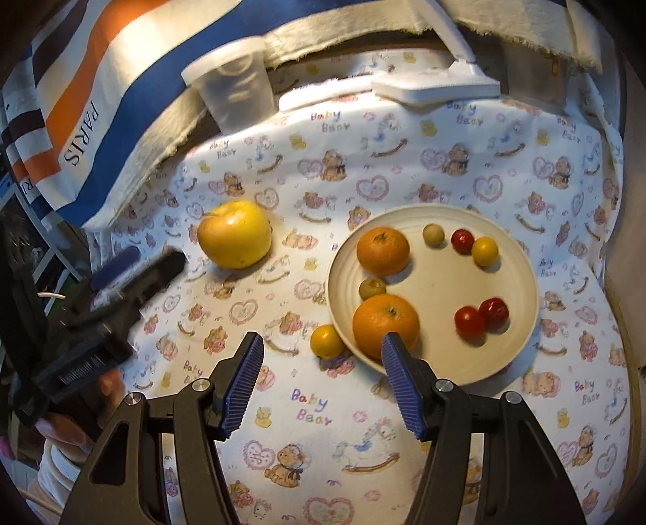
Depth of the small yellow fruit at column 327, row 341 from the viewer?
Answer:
18.6 cm
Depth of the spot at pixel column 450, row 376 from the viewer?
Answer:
14.8 cm
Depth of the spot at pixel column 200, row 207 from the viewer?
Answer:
33.3 cm
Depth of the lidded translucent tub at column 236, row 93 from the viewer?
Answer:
20.9 cm
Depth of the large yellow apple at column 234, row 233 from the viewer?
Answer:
25.7 cm
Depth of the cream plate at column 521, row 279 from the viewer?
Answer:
17.4 cm
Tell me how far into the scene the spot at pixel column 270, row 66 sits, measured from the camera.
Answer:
22.4 cm
